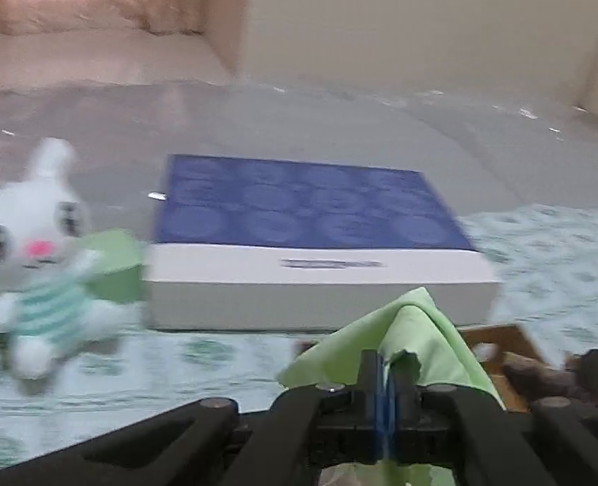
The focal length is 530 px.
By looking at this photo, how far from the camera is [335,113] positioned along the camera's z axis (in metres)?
1.088

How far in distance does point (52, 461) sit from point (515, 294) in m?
0.605

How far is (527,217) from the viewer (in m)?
0.783

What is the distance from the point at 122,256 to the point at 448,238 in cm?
35.6

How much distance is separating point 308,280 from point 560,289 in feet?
1.135

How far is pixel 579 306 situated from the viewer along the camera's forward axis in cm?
58.5

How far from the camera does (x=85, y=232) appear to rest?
437 mm

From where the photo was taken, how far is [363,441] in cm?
9.7

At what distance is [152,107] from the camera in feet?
3.231

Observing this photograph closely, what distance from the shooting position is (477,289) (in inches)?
20.40

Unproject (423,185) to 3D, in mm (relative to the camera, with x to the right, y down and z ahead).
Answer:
(167, -78, 697)

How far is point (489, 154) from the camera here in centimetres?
100.6

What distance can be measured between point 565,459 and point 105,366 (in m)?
0.434

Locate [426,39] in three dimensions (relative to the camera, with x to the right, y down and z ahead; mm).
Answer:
(334, -560, 1340)

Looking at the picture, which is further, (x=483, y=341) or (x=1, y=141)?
(x=1, y=141)

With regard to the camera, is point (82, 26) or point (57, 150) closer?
point (57, 150)

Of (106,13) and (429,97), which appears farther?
(106,13)

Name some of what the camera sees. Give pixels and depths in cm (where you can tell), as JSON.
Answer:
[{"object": "pale green block", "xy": [113, 265], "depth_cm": 49.1}, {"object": "white plush bunny", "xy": [26, 251], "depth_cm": 38.6}, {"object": "light green cloth", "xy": [434, 341]}, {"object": "flat blue-and-white box", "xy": [311, 236], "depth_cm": 55.2}]
